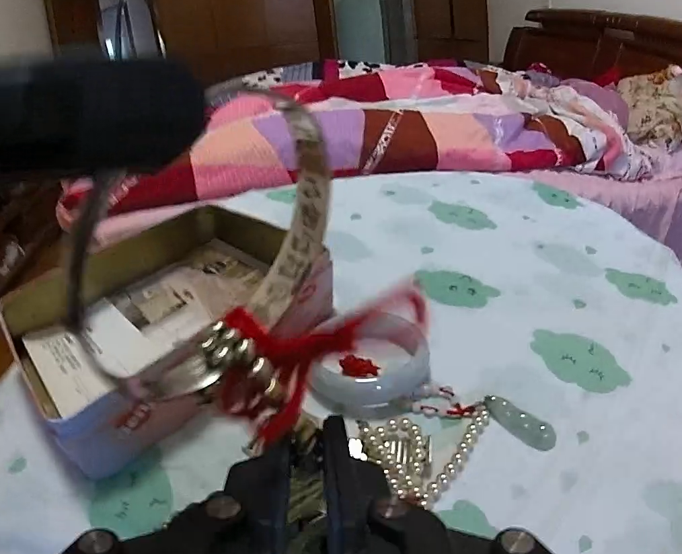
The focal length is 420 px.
Input: Camera distance of the point at (487, 30)?
Output: roughly 117 inches
Input: Who's farther from the camera here, the point at (335, 93) or the point at (459, 72)?
Output: the point at (459, 72)
Input: What distance is the point at (353, 540) from the camera at?
Output: roughly 3 inches
Input: How far back from the lens is the point at (351, 194)?
Output: roughly 18 inches
Input: Estimate the true distance between the point at (214, 70) and the point at (335, 93).
Output: roughly 91 inches
